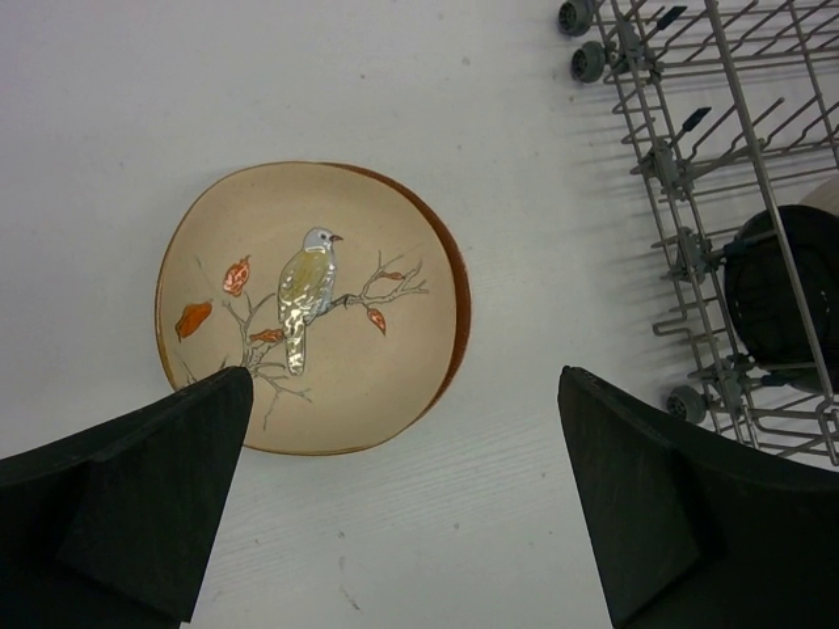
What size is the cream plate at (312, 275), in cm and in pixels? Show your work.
Real span ≈ 20.8 cm
Edge pixels: (156, 308), (469, 308)
Span in pixels = 469 - 156 = 313 px
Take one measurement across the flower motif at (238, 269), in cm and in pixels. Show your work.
Real span ≈ 2.5 cm
Edge pixels: (229, 292), (245, 256)
Span in pixels = √((245 - 229)² + (292 - 256)²) = 39 px
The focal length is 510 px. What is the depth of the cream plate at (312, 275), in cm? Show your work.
Distance from the camera = focal length · real span / span in pixels = 510 · 20.8 / 313 = 33.9 cm
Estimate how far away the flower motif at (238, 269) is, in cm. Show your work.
Distance from the camera = focal length · real span / span in pixels = 510 · 2.5 / 39 = 32.7 cm
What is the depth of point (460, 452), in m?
0.42
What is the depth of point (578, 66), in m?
0.48
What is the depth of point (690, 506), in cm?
7.7
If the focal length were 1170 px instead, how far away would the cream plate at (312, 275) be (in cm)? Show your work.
Distance from the camera = focal length · real span / span in pixels = 1170 · 20.8 / 313 = 77.8 cm
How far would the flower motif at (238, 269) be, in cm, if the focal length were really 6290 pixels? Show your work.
Distance from the camera = focal length · real span / span in pixels = 6290 · 2.5 / 39 = 403.2 cm
